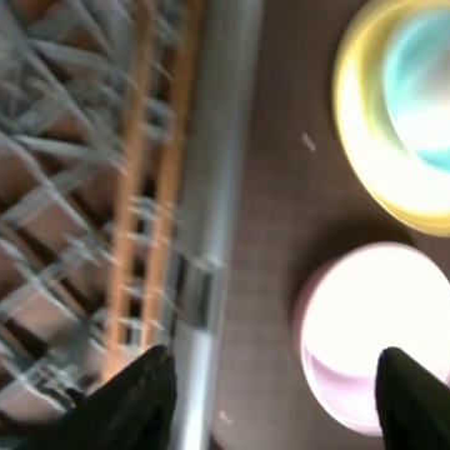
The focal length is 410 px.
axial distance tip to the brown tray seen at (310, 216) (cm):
19.6
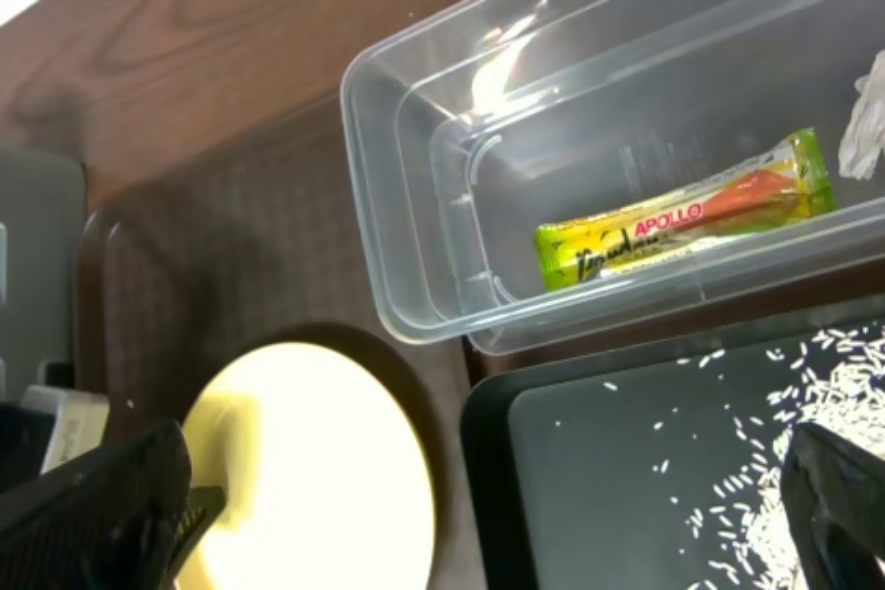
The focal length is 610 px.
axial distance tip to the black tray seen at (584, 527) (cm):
13.9
